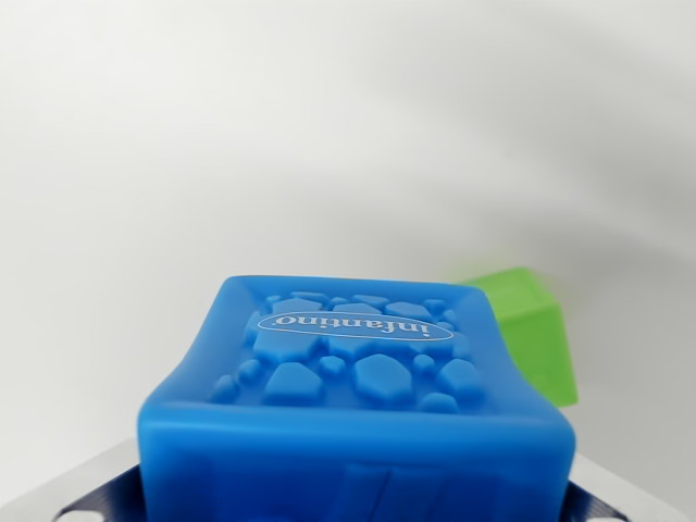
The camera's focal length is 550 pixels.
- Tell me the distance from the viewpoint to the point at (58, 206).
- around 28.3cm
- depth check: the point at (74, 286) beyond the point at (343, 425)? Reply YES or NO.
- YES
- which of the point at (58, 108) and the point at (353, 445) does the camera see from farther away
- the point at (58, 108)
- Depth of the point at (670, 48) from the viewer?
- around 26.2cm
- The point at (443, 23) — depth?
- around 26.0cm
